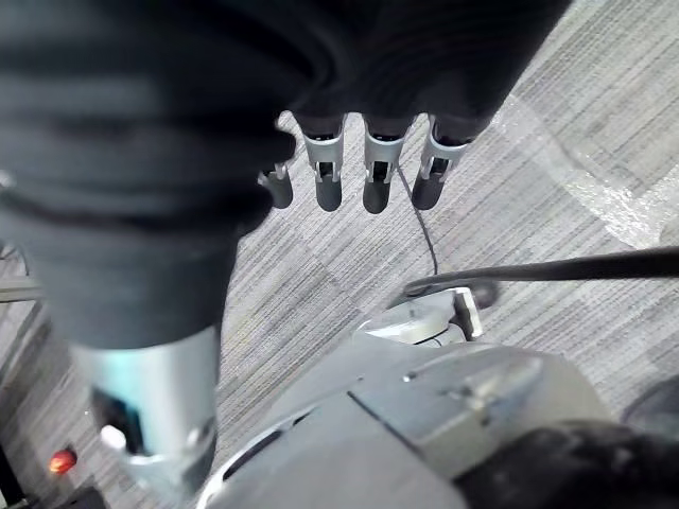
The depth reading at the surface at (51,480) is 98.9 cm.
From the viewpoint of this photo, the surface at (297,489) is 10.1 cm away.
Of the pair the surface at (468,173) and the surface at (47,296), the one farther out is the surface at (468,173).
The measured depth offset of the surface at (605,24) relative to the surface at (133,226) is 43.8 cm.
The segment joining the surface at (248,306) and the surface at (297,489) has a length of 64.1 cm.
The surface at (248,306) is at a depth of 71.8 cm.
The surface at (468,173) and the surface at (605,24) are 29.5 cm apart.
